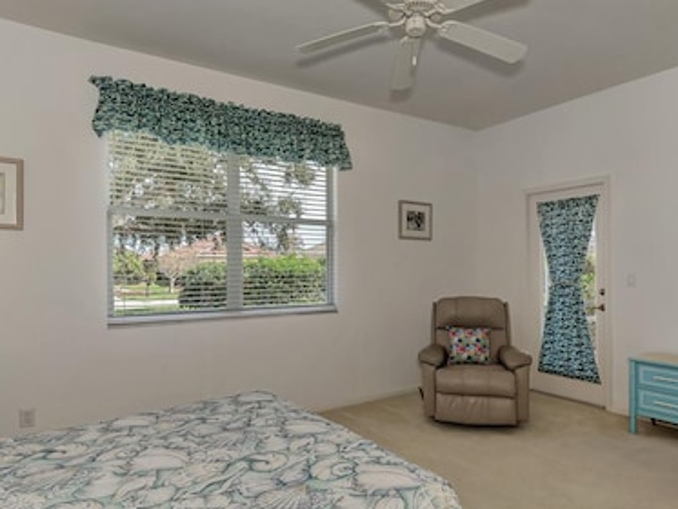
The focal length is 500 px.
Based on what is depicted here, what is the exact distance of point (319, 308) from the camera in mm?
4397

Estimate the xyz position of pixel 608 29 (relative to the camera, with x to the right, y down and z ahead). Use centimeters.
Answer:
(171, -142, 314)

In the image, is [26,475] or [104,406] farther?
[104,406]

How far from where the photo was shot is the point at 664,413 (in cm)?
341

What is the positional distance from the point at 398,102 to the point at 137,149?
2.25 metres

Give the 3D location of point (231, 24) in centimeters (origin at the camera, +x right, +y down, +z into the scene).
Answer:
(-65, -142, 317)

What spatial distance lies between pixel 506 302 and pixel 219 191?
9.16ft

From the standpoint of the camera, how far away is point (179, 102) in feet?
12.1

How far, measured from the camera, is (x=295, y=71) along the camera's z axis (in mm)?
3862

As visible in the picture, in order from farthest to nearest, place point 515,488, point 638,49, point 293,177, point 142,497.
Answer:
1. point 293,177
2. point 638,49
3. point 515,488
4. point 142,497

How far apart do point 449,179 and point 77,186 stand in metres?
3.44

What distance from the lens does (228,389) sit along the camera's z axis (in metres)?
3.90

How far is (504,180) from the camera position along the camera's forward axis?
513 centimetres

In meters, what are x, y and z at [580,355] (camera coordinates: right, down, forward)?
(2.19, 0.91, 4.43)

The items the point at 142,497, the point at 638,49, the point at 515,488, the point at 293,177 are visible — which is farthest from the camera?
the point at 293,177

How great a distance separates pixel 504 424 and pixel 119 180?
3273 mm

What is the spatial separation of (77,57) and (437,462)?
3504 mm

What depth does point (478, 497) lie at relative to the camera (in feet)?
8.69

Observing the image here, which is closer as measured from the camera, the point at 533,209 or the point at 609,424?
the point at 609,424

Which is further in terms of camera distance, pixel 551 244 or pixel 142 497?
pixel 551 244

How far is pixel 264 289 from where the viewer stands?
165 inches

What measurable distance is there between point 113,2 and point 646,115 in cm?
389

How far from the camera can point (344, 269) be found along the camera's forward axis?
178 inches
